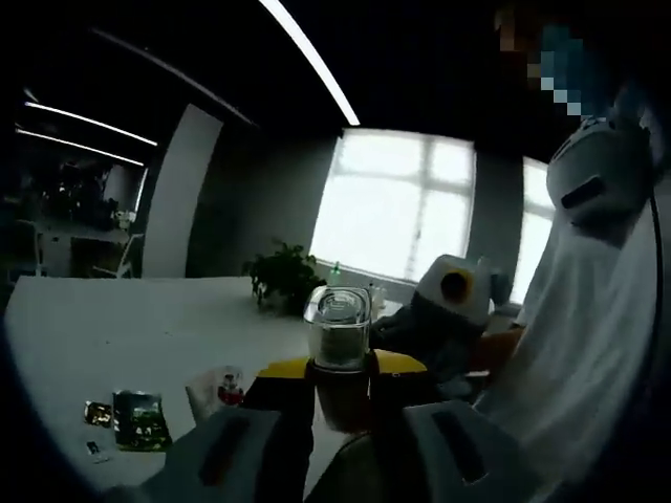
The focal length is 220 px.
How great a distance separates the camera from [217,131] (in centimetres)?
253.7

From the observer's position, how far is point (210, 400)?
8.22 inches

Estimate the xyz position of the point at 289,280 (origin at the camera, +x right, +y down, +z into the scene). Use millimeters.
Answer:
(-234, 134, 1011)

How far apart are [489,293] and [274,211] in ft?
9.668

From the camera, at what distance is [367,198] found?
256.3 centimetres

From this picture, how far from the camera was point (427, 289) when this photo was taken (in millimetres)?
191

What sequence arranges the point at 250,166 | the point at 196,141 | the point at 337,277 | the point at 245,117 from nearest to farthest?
1. the point at 337,277
2. the point at 196,141
3. the point at 245,117
4. the point at 250,166

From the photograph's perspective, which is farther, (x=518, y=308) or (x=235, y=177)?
(x=235, y=177)

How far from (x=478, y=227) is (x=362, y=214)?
4.465ft

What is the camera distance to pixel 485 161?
2.050 metres

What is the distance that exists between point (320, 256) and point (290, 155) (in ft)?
4.845

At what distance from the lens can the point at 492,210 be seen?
6.659ft

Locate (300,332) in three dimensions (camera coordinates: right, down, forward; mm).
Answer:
(-165, 336, 867)

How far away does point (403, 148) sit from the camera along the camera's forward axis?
244.4 centimetres

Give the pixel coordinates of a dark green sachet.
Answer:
(139, 419)

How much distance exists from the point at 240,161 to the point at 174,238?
1.581 meters

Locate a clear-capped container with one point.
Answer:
(338, 330)

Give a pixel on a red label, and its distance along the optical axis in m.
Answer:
(221, 392), 0.242 m

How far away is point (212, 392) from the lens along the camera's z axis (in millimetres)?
216

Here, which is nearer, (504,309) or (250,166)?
(504,309)
